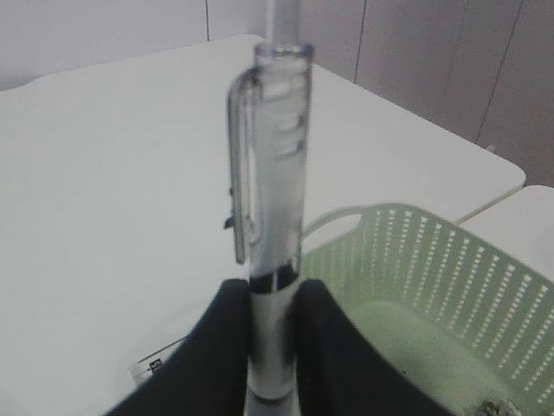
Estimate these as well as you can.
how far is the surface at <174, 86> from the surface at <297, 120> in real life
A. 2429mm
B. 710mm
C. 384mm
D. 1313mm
B.
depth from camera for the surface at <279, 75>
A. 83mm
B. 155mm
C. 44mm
A.
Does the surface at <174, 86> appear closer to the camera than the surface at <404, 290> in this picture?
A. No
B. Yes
A.
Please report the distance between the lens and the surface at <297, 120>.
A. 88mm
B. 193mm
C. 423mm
A.
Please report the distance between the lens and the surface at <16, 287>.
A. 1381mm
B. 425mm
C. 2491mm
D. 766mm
B.
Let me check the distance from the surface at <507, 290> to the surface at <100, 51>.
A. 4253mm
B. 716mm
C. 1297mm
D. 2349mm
B.
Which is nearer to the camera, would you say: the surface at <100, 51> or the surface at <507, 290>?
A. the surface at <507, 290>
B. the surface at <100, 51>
A.
